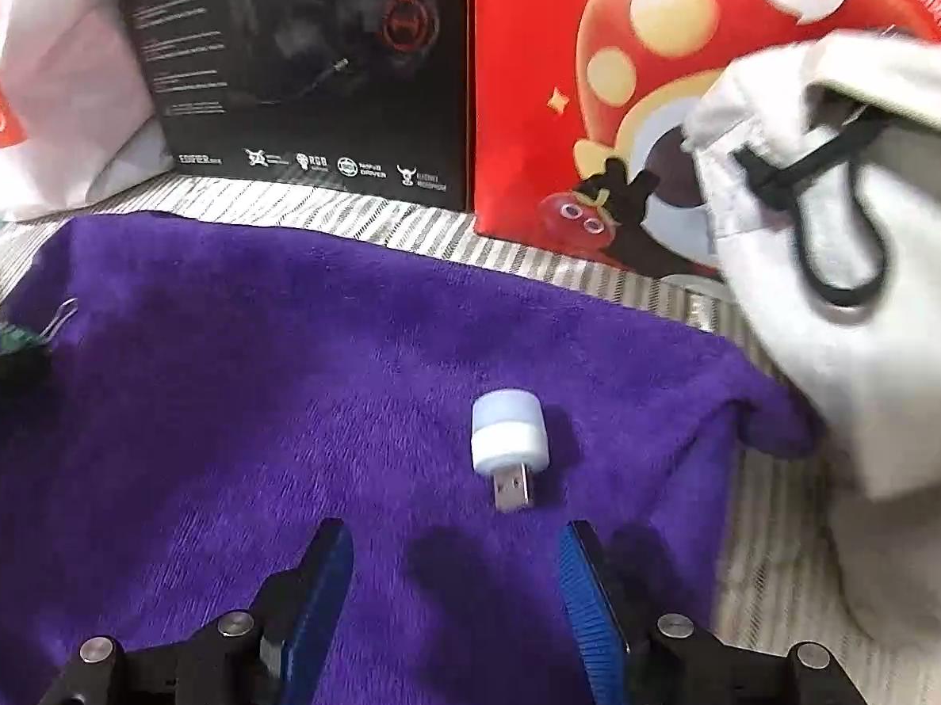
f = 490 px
teleop here, will the small white USB light at (509, 429) fit between the pads at 5.4 cm open? Reply YES or NO.
YES
Can you measure the small white USB light at (509, 429) to the purple towel at (240, 386)? Answer in a sentence.
The Euclidean distance from the small white USB light at (509, 429) to the purple towel at (240, 386) measures 10.6 cm.
Need the closer of the purple towel at (240, 386) and the small white USB light at (509, 429) to the camera. Answer in a sentence.
Out of the purple towel at (240, 386) and the small white USB light at (509, 429), closest to the camera is the small white USB light.
I'd like the real length of the small white USB light at (509, 429), please. Answer in a sentence.
Lengthwise, the small white USB light at (509, 429) comes in at around 3.6 cm.
